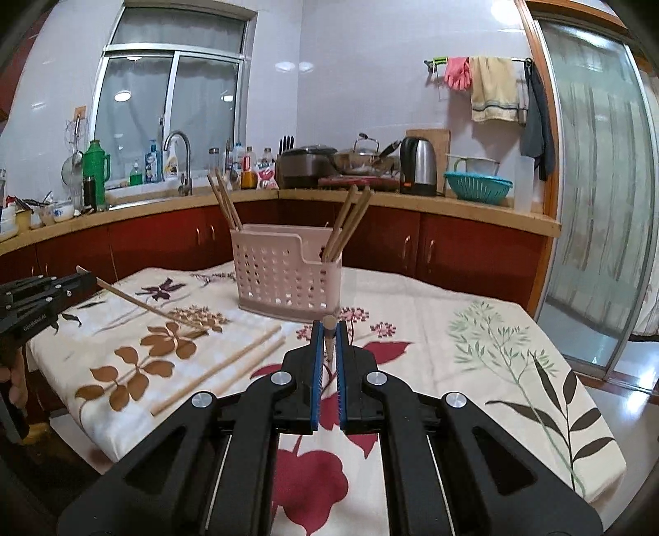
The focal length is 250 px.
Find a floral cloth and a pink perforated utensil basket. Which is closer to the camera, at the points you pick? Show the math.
Floral cloth: at (509, 377), depth ≈ 25.7 cm
Pink perforated utensil basket: at (282, 278), depth ≈ 39.5 cm
Compare the depths: 25.7 < 39.5
Answer: floral cloth
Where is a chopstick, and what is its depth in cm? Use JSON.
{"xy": [159, 408], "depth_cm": 20.4}
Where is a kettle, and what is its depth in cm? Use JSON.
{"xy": [417, 151], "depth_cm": 81.4}
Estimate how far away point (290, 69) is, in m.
1.561
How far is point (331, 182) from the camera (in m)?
1.066
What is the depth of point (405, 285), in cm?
60.2
